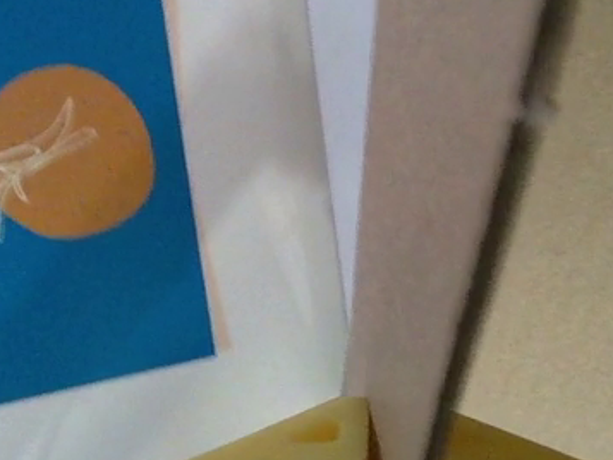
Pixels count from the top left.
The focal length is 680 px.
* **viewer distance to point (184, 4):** 66.8 cm
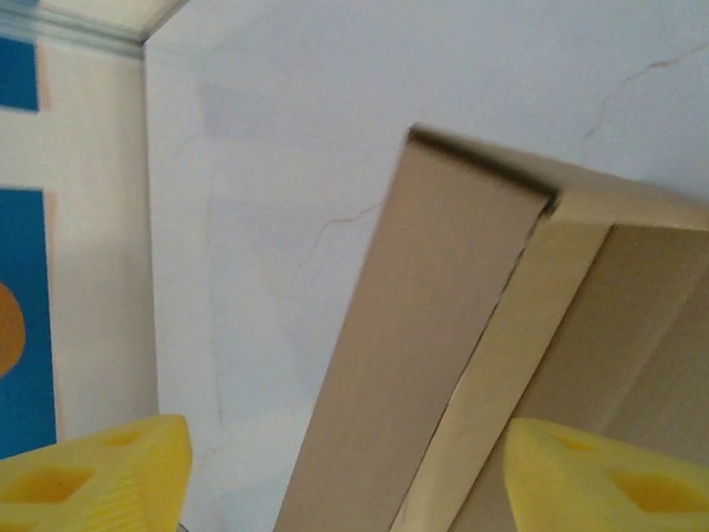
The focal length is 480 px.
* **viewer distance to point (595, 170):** 25.3 cm
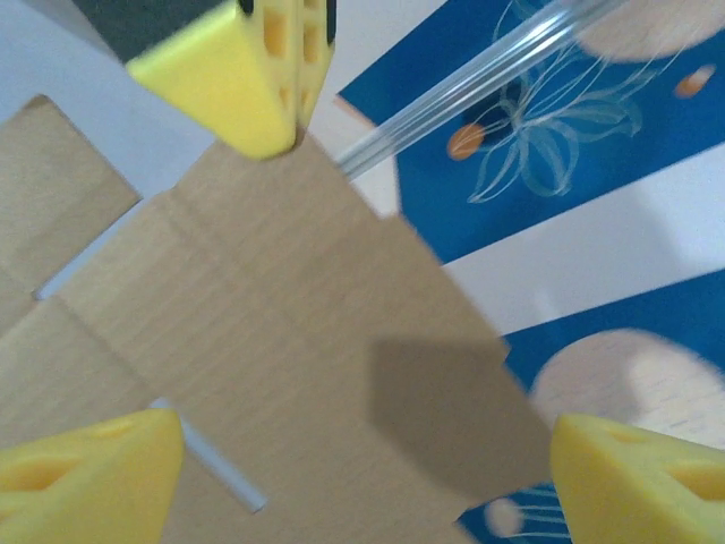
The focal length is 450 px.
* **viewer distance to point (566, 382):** 46.0 cm
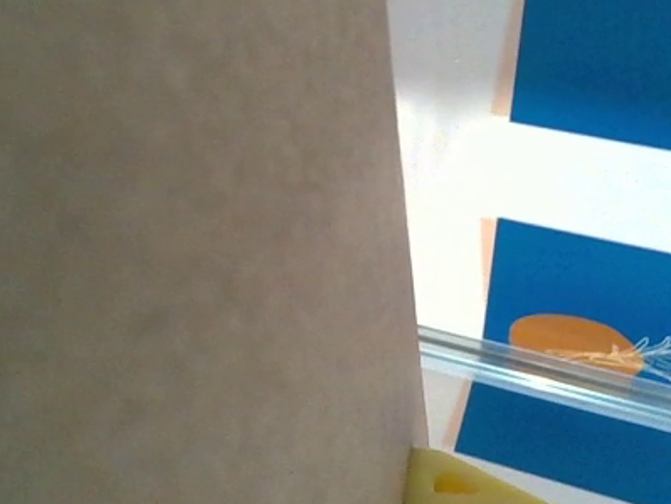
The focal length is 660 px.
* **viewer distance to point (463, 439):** 80.5 cm
